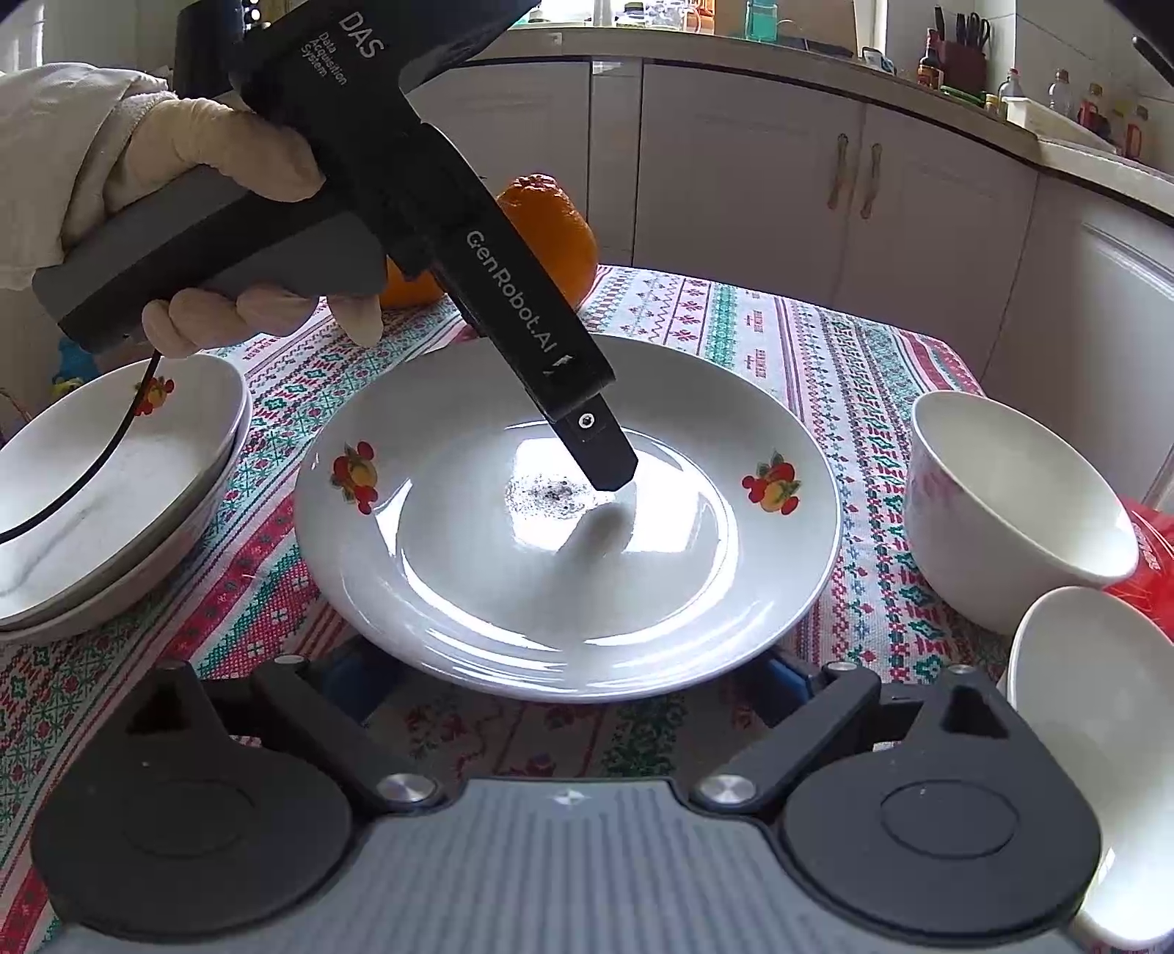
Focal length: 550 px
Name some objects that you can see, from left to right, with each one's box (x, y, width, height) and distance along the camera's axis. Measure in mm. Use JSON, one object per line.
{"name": "orange fruit", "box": [379, 174, 220, 135], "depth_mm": 292}
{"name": "white bowl", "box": [904, 391, 234, 246], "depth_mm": 185}

